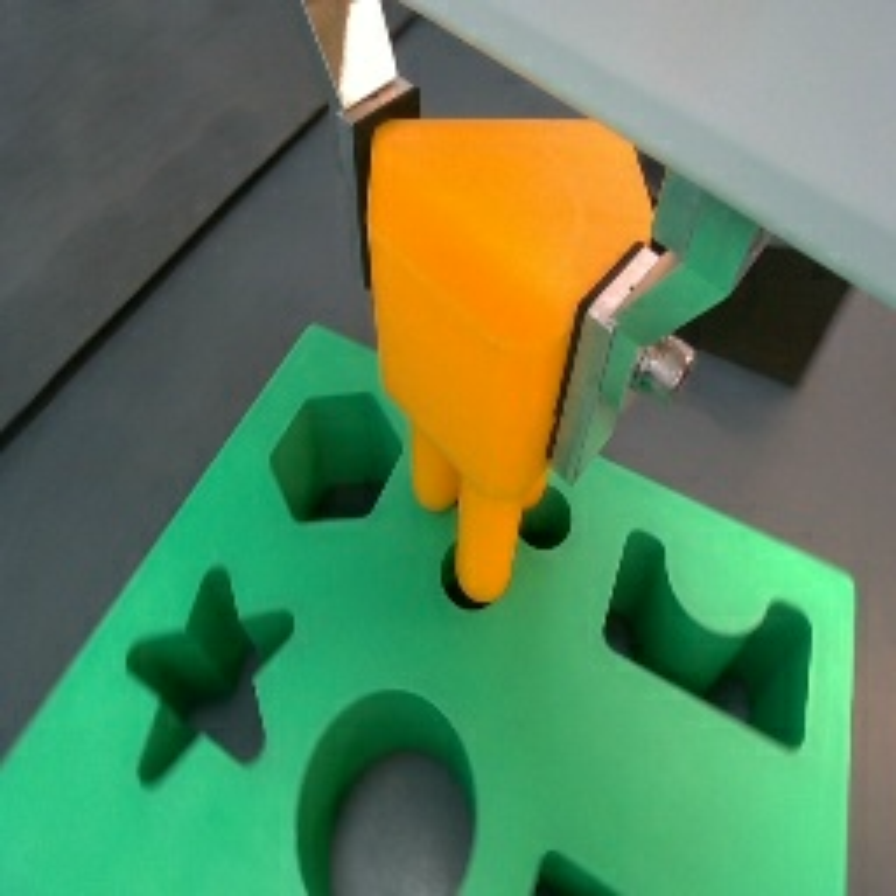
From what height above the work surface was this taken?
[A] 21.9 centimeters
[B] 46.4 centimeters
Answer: [A]
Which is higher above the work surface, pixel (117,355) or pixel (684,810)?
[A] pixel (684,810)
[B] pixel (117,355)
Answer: [A]
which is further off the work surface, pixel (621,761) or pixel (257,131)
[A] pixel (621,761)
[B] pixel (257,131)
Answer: [A]
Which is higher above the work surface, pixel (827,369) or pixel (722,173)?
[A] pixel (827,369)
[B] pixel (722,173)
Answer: [B]
